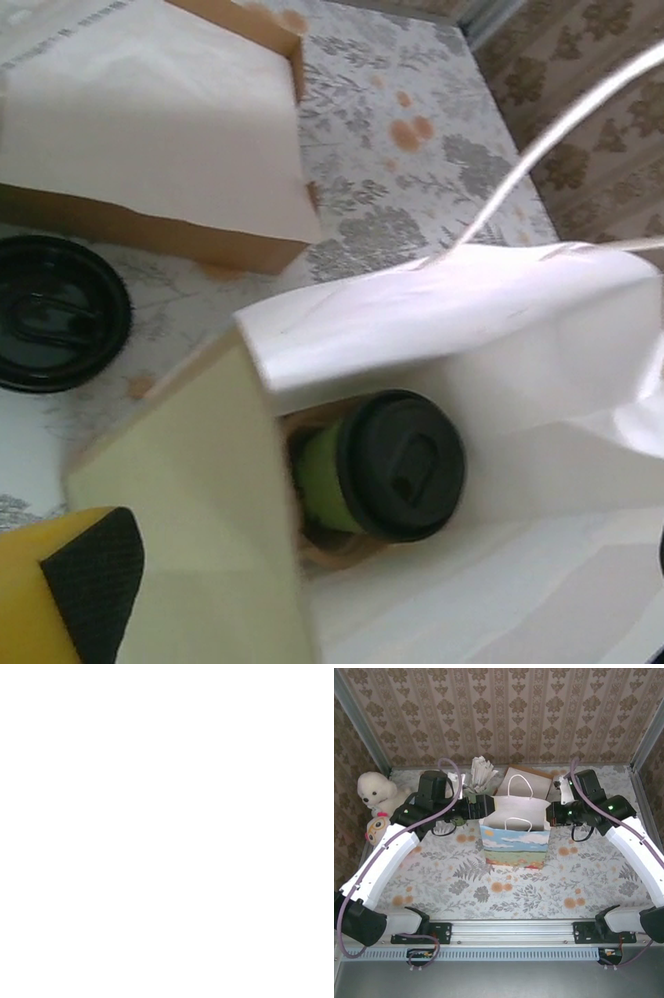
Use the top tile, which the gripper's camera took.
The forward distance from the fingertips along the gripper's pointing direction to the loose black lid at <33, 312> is 21.3 cm.
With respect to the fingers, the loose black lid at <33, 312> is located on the left.
